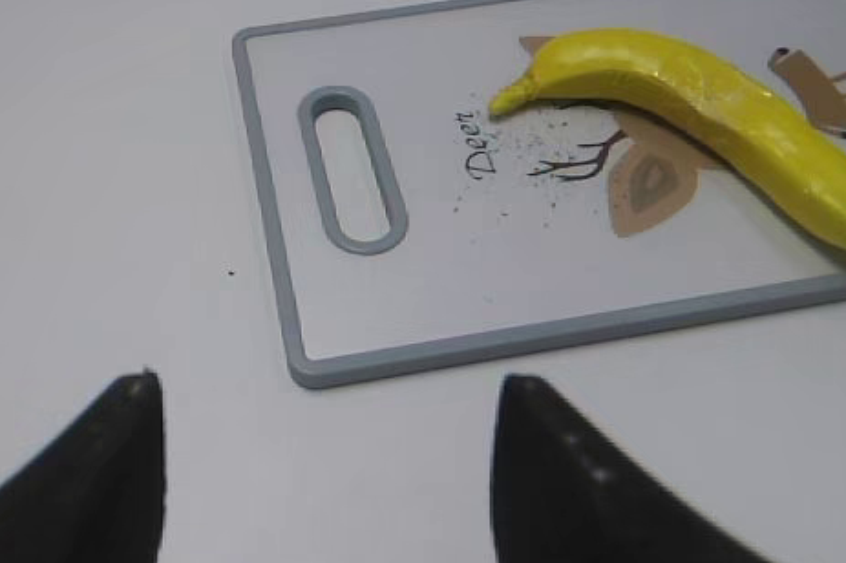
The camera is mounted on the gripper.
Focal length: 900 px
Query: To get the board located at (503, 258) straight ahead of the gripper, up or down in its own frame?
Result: Down.
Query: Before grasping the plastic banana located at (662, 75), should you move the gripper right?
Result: Yes.
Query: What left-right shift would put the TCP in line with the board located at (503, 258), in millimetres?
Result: Right: 80 millimetres.
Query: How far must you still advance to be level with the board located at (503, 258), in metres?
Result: 0.25 metres.
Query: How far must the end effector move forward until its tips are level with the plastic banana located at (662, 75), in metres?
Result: 0.31 metres.
